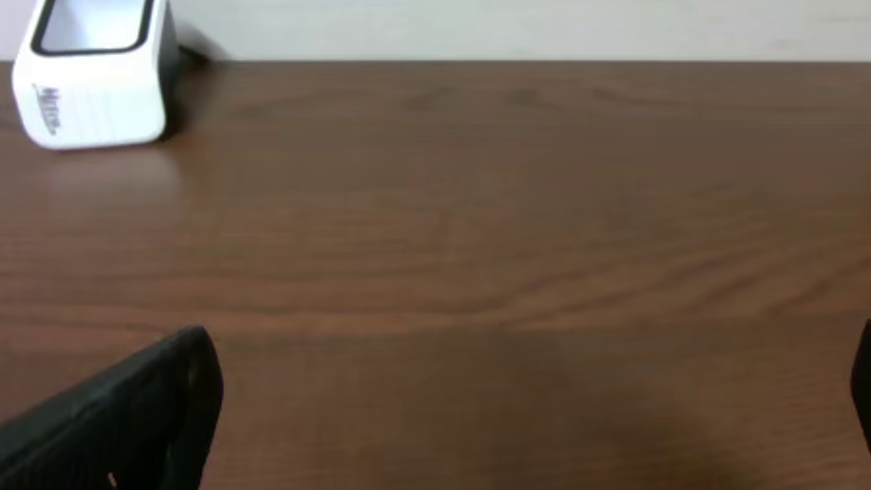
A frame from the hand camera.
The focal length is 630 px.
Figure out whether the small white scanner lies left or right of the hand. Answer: Left.
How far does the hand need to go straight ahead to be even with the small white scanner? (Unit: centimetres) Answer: 34 centimetres.
